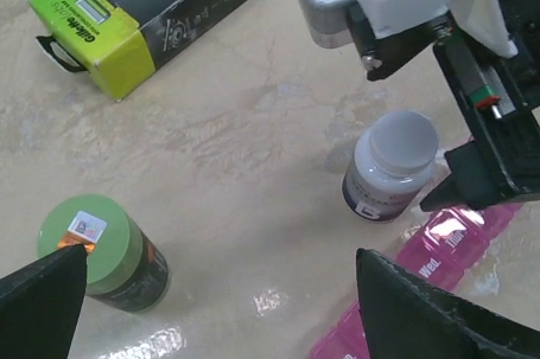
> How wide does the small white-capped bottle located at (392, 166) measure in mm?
48
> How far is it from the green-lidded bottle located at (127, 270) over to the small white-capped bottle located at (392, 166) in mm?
159
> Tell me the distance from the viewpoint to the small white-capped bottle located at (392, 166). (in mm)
267
